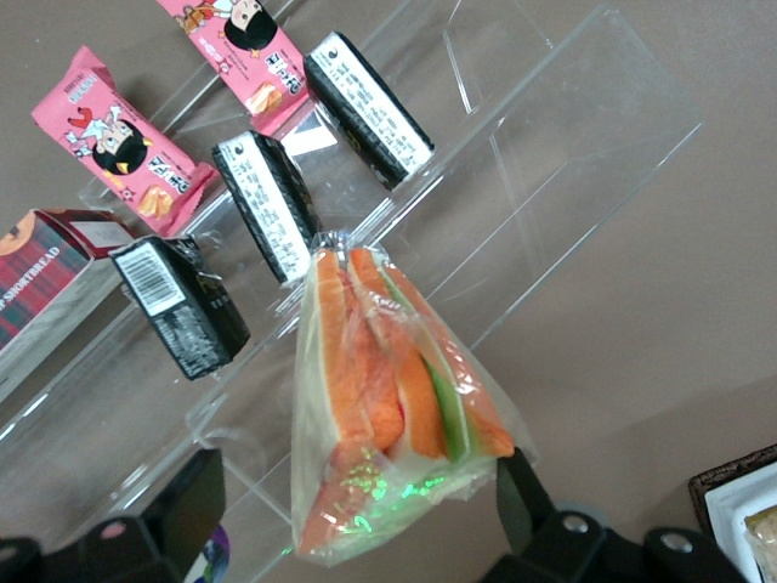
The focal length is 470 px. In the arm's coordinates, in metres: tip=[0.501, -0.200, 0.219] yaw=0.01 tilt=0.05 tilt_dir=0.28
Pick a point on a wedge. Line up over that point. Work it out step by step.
Wedge: at (389, 419)
Where the gripper would land: (364, 452)
Offset right in the picture ≈ 0.008 m
Offset up in the picture ≈ 0.018 m
Picture right, in the arm's axes = (cos(yaw), sin(yaw)) = (cos(0.01), sin(0.01)) = (1.000, 0.010)
Picture up, in the arm's axes = (-sin(yaw), cos(yaw)) = (-0.010, 1.000)
Move = offset right · picture right + offset up · picture up = 0.008 · (1.000, 0.010) + 0.018 · (-0.010, 1.000) = (0.008, 0.018) m
Target = tip + move = (0.501, -0.200) + (0.008, 0.018) = (0.509, -0.182) m
Length of the move = √(0.008² + 0.018²) = 0.01970 m
Lined up before moving (within 0.02 m)? 0.01970 < 0.02, so yes
